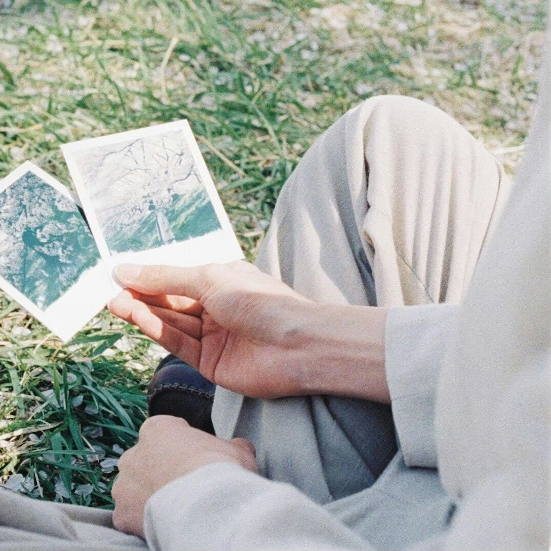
depth reading for the polaroid photo @ (x=34, y=249) ... 77.7 centimeters
pixel (x=93, y=384) observed depth ... 76.6 centimeters
camera range to the instant photo with white border @ (x=152, y=197) ... 79.2 centimeters
pixel (x=283, y=379) depth from viewpoint ... 57.2 centimeters
depth to pixel (x=382, y=199) ... 58.2 centimeters
